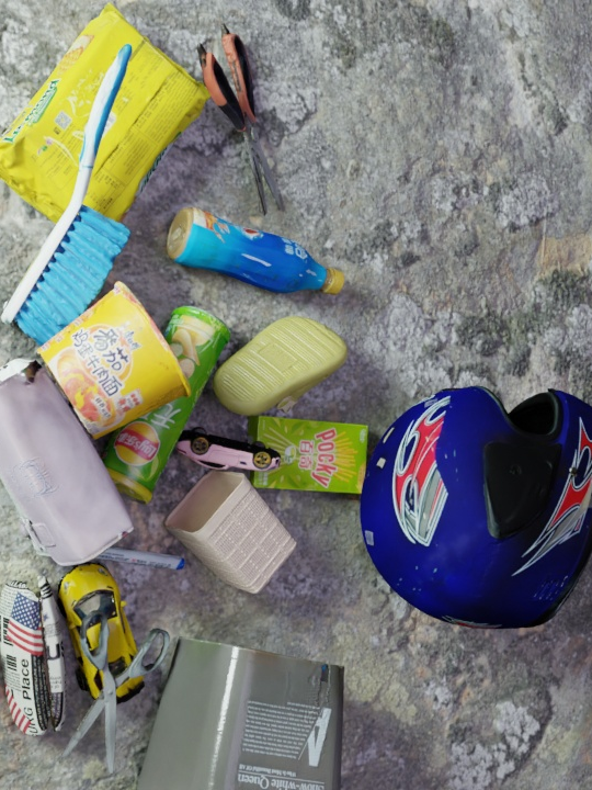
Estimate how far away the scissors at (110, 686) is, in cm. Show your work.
Opposite edges: (165, 630), (110, 773)
Physical span across the view ≈ 16.2 cm
Apparent span = √((165 − 110)² + (773 − 630)²) = 153 px
Focal length ≈ 1010 px
Distance = focal length × physical span ÷ apparent span = 1010 × 16.2 ÷ 153 = 106.9 cm
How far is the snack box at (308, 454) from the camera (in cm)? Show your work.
Opposite edges: (248, 433), (368, 441)
Physical span across the view ≈ 14.5 cm
Apparent span = √((368 − 248)² + (441 − 433)²) = 120 px
Distance = focal length × physical span ÷ apparent span = 1010 × 14.5 ÷ 120 = 122.0 cm
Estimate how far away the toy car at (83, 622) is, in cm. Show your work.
Opposite edges: (87, 563), (119, 702)
Physical span across the view ≈ 15.4 cm
Apparent span = √((119 − 87)² + (702 − 563)²) = 143 px
Distance = focal length × physical span ÷ apparent span = 1010 × 15.4 ÷ 143 = 108.8 cm
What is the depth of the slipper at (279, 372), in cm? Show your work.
Opposite edges: (227, 409), (327, 327)
Physical span across the view ≈ 15.0 cm
Apparent span = √((327 − 227)² + (409 − 327)²) = 129 px
Distance = focal length × physical span ÷ apparent span = 1010 × 15.0 ÷ 129 = 117.4 cm
